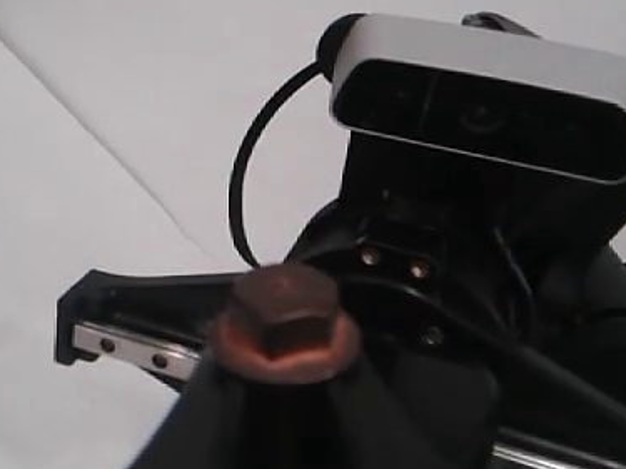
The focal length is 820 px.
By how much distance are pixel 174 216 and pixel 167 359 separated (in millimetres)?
653

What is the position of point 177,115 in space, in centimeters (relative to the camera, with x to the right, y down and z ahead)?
(-13.2, -11.6, 79.7)

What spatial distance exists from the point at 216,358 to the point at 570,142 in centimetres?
9.5

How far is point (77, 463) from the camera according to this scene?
538 mm

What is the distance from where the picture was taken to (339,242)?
0.200 metres

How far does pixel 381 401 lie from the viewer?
0.099 m

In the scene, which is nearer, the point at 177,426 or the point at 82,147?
the point at 177,426

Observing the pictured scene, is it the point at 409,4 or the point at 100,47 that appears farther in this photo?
the point at 100,47

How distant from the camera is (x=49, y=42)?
0.813 m

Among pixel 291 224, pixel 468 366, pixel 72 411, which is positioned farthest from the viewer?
pixel 291 224

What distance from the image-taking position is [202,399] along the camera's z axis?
9.9 cm

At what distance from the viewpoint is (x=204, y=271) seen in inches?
31.73

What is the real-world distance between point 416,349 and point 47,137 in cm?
64.9

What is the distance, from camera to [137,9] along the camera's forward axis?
77.5 cm

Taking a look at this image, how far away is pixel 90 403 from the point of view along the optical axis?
0.581 metres

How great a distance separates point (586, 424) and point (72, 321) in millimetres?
117

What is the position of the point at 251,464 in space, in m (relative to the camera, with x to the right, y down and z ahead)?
(-0.008, 0.029, 0.104)

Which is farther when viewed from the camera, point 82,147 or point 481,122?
point 82,147

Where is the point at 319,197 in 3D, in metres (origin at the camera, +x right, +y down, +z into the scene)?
(0.006, -0.035, 0.780)

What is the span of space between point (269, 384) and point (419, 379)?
9.2 centimetres

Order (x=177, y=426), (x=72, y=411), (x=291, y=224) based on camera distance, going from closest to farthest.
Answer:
(x=177, y=426) → (x=72, y=411) → (x=291, y=224)

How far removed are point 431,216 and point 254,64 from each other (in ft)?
1.893

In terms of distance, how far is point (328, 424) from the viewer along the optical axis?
0.320 feet
